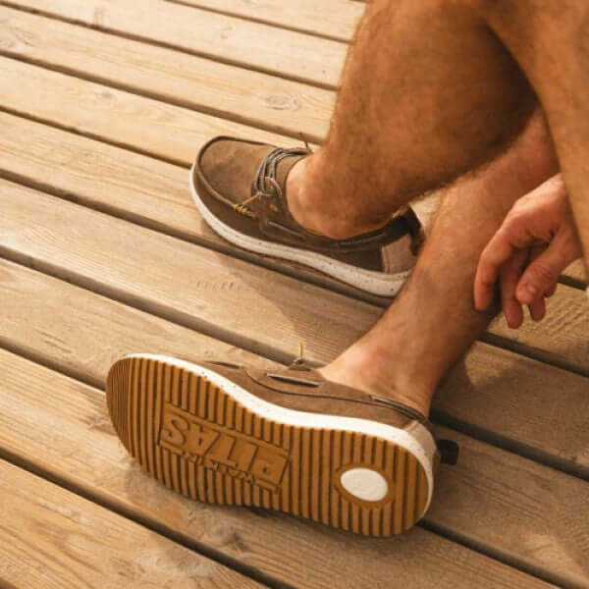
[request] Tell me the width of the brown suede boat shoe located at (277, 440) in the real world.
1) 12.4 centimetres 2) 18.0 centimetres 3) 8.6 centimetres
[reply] 1)
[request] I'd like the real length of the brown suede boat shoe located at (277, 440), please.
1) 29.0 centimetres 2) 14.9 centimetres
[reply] 1)
